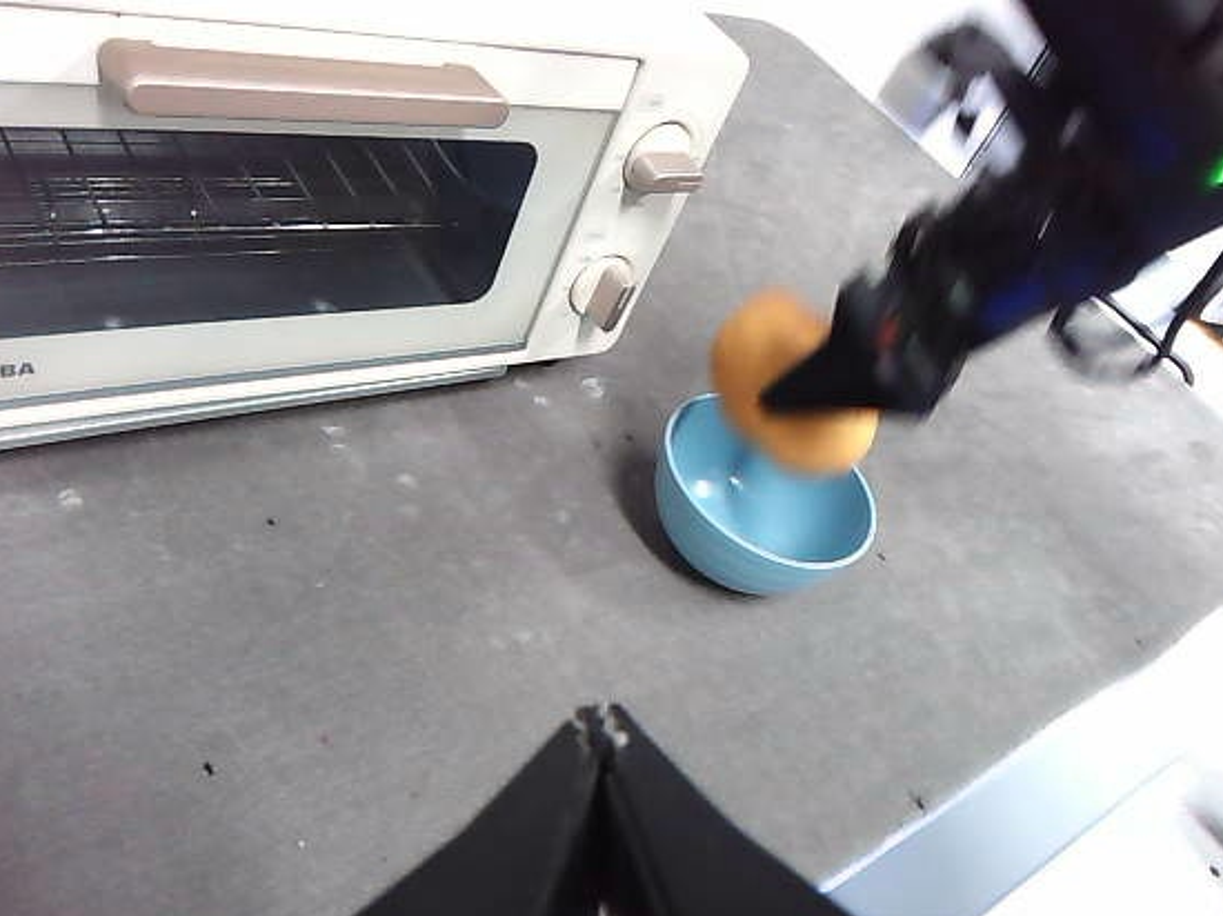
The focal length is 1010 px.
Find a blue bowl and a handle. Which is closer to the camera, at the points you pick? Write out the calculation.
Blue bowl: pixel (728, 534), depth ~ 47.8 cm
Handle: pixel (185, 83), depth ~ 30.4 cm
Depths: 30.4 < 47.8
Closer: handle
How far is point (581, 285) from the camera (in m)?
0.514
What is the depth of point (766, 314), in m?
0.494
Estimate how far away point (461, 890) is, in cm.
8.5
